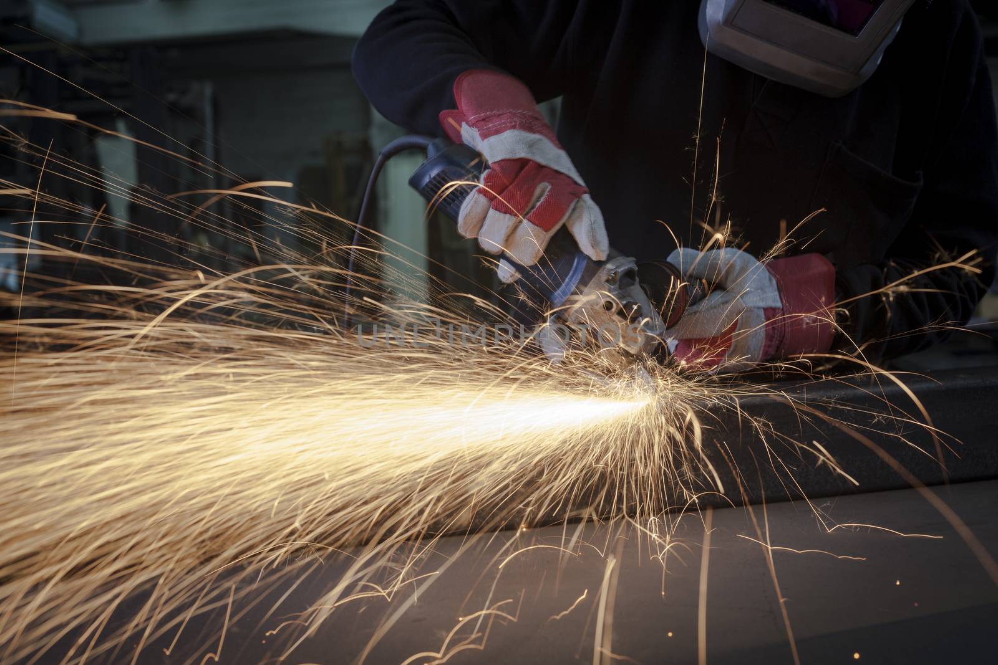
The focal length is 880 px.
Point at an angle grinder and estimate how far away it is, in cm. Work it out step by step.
Pixel: (571, 274)
Edge pixels: (419, 166), (665, 346)
Size in the image = sqrt((665 - 419)^2 + (346 - 166)^2) = 305 px
Real size ≈ 26.6 cm
Depth = focal length * real size / size in the image = 880 * 26.6 / 305 = 76.7 cm
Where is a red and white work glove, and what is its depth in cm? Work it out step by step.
Pixel: (518, 174)
Edge pixels: (470, 70), (596, 259)
Size in the image = sqrt((596 - 470)^2 + (259 - 70)^2) = 227 px
Real size ≈ 20.3 cm
Depth = focal length * real size / size in the image = 880 * 20.3 / 227 = 78.7 cm
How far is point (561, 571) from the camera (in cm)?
62.4
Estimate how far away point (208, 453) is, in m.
0.762
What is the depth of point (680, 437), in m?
0.720
